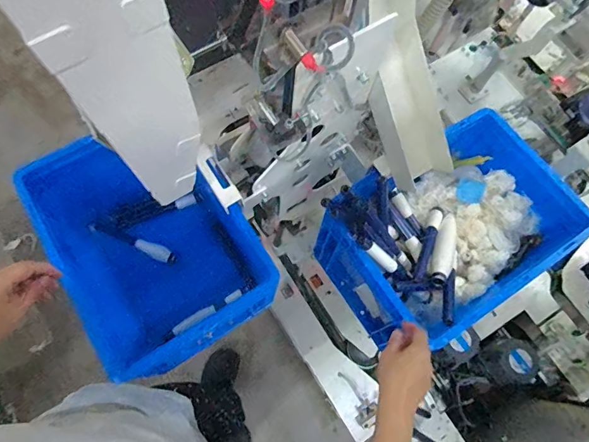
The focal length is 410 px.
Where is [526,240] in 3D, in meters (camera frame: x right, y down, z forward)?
(0.455, 0.038, 0.811)

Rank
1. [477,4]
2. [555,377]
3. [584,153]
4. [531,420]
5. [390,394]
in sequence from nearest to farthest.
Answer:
[390,394], [584,153], [531,420], [555,377], [477,4]

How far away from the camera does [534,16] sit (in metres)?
1.436

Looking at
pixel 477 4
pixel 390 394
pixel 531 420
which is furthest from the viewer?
pixel 477 4

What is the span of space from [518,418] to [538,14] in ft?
4.276

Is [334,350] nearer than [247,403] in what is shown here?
Yes

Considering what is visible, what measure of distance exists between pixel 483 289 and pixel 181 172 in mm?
569

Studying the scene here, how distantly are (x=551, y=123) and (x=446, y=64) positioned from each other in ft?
1.032

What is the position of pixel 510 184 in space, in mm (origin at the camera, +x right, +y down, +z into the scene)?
(422, -71, 809)

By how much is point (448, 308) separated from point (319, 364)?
0.585 metres

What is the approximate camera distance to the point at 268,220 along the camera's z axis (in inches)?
41.35

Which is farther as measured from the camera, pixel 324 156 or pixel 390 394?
pixel 324 156

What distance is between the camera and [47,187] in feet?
2.360

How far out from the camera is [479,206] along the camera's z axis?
0.793 meters

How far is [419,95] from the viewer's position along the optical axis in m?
0.684

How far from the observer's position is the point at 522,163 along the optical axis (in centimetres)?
81.0

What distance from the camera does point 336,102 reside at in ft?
1.953

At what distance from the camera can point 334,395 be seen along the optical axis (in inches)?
45.25

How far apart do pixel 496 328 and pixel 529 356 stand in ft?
0.538

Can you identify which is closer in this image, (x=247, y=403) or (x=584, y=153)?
(x=584, y=153)

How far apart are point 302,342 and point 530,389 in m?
0.677

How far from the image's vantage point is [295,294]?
4.011 ft

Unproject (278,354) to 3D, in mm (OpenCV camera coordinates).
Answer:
(-54, 440, 1341)
